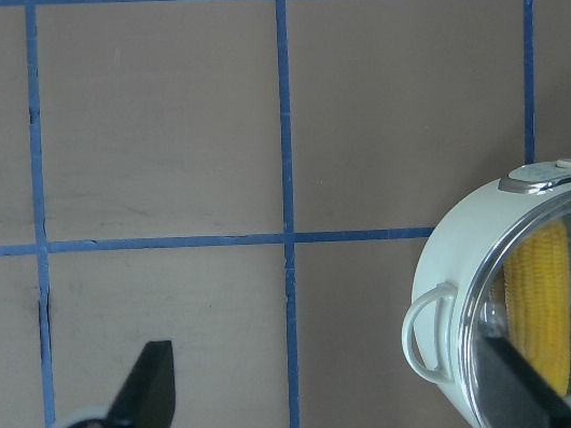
Query: Compute the lateral displacement of the corn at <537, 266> from the center of the fingertips. (Unit: meters) Roughly is fine.
Result: About 0.19 meters to the right, I think.
Query: How far is the pot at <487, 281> displaced sideways from the gripper fingers, in meters? Roughly is fine.
Result: About 0.14 meters to the right.
Query: Would lining up on the lid at <546, 292> mean heading right? Write 1 for yes and 0 for no.
Result: 1
Query: Along the gripper's pointing direction, how far is the fingertip plane from the pot, in meters? Roughly is fine.
Result: It's 0.20 meters.
Query: How far forward of the tool tip is the lid at <546, 292>, along the tool axis, in meters? Roughly is fine.
Result: Still 0.23 meters.
